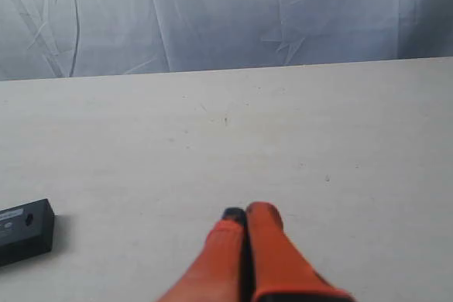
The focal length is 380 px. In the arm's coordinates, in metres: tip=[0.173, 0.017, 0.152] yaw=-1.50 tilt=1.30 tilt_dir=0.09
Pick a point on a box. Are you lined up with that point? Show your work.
Box: at (22, 232)
Spot straight below the gripper: below the picture
Error right in the picture ≈ -0.208 m
Error up in the picture ≈ 0.153 m
Picture right, in the arm's axes = (cos(yaw), sin(yaw)) = (cos(-1.50), sin(-1.50)) = (0.071, -0.997)
Picture up, in the arm's axes = (-sin(yaw), cos(yaw)) = (0.997, 0.071)
Move = error right * picture right + error up * picture up = -0.208 * (0.071, -0.997) + 0.153 * (0.997, 0.071) = (0.138, 0.218) m
New position = tip + move = (0.173, 0.017) + (0.138, 0.218) = (0.311, 0.235) m
Length of the move = sqrt(0.138^2 + 0.218^2) = 0.258 m
Lined up (within 0.02 m)? 0.258 >= 0.02, so no
